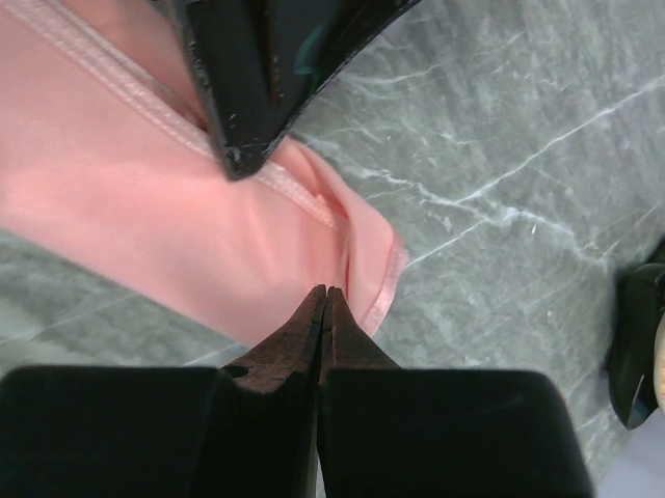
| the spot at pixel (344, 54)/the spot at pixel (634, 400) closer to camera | The spot at pixel (344, 54). |
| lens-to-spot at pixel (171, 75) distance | 14.5 centimeters. |
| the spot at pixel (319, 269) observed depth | 18.1 centimeters. |
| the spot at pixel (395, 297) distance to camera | 23.3 centimeters. |
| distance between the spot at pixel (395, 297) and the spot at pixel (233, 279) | 10.1 centimeters. |
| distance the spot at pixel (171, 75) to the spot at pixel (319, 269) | 9.5 centimeters. |
